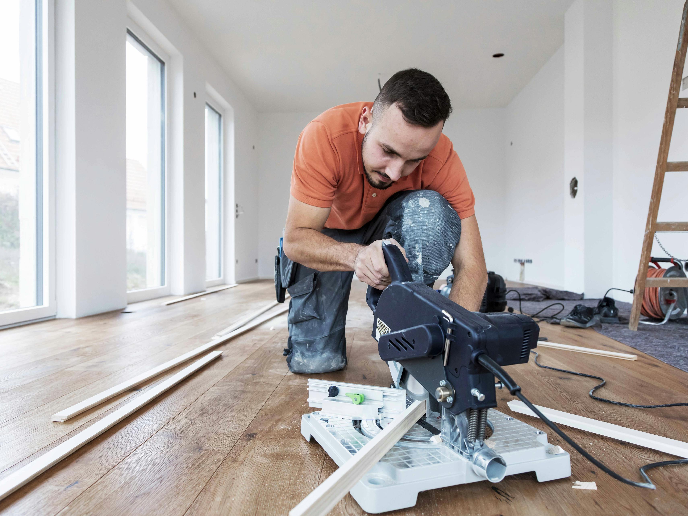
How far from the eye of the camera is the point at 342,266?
121 cm

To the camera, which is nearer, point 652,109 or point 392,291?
point 392,291

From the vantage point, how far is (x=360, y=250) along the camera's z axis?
1.09 meters

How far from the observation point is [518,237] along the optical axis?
6964 millimetres

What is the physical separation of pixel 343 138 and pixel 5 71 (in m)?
2.33

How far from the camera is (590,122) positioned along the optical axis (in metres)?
4.22

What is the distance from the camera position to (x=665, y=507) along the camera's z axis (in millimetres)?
731

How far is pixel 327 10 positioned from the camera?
4.41m

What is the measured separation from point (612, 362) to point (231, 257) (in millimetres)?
5230

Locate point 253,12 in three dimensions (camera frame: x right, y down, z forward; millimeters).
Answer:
(-944, -2556, 4415)

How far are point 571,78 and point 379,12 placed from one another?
83.3 inches

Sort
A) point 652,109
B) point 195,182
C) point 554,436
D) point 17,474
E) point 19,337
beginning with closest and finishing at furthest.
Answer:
point 17,474 → point 554,436 → point 19,337 → point 652,109 → point 195,182

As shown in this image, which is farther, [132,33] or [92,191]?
[132,33]

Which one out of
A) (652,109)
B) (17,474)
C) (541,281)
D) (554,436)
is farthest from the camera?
(541,281)

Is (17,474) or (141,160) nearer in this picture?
(17,474)

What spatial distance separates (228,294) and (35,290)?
6.80 ft

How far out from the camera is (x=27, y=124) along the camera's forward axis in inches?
102

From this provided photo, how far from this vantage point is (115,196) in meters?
3.14

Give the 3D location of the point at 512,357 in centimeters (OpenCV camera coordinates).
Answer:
(27, 16, 68)

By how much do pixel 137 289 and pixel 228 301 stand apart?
82 centimetres

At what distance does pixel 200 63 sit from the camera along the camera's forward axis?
16.2 ft

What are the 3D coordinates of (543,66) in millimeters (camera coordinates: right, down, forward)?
(2697, -2590, 5855)

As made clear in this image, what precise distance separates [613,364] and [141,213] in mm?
3754
